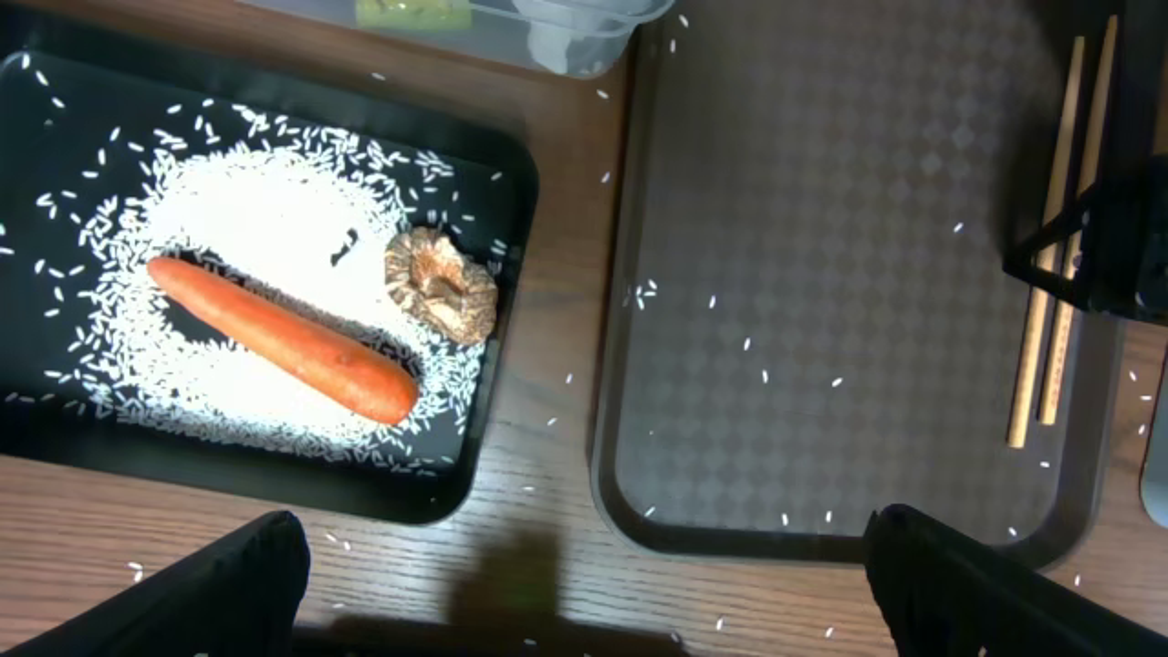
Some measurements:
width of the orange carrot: 24 millimetres
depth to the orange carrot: 275 millimetres
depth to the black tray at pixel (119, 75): 281 millimetres
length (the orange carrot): 139 millimetres
